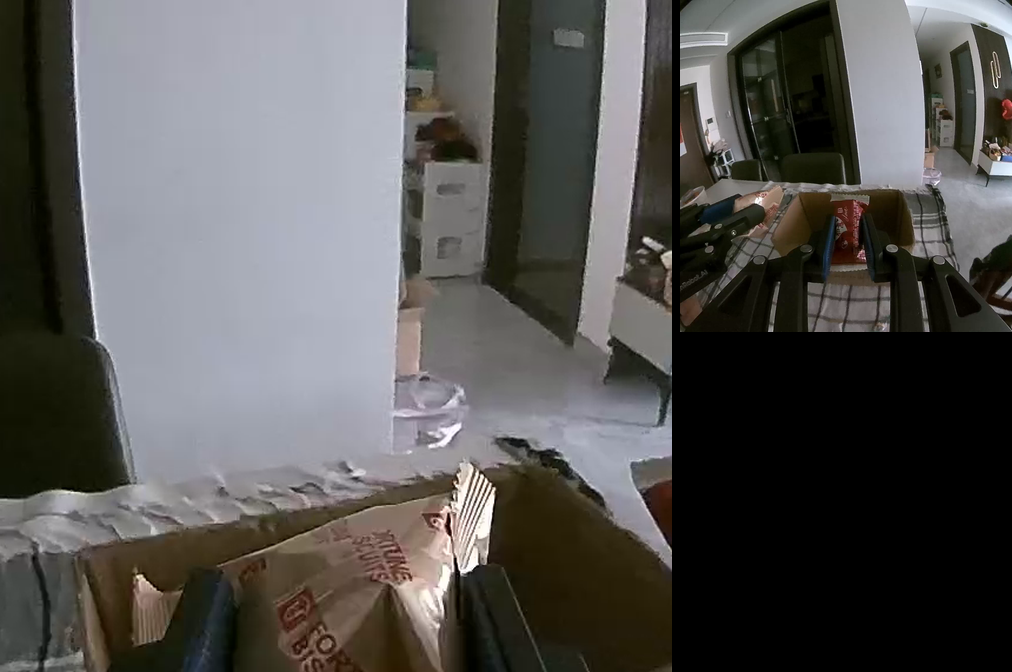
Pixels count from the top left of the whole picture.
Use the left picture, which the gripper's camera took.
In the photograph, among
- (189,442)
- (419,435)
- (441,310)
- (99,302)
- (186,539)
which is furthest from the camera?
(441,310)

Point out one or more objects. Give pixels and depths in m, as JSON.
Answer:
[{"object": "open cardboard box", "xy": [602, 579], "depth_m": 0.311}]

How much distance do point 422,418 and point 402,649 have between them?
5.427 ft

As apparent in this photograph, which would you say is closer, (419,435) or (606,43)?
(419,435)

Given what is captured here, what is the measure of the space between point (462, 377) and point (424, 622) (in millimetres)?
2472

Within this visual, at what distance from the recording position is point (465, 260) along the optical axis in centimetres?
360.2

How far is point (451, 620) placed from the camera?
0.103 meters

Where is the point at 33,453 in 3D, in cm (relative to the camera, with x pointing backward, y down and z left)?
(-61.7, 10.3, 27.7)

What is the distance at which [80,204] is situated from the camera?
121.8 cm

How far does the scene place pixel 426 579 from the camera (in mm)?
108

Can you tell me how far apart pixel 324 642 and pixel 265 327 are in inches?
51.15

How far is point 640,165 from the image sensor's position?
2282mm

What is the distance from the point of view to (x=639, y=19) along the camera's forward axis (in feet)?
7.013

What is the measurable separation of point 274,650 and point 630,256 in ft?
8.274

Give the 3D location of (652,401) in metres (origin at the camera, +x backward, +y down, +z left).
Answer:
(-2.360, 0.211, -1.107)

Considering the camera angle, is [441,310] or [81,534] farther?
[441,310]

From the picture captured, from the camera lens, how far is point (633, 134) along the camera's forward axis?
7.464 feet

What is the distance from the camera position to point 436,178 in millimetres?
3455
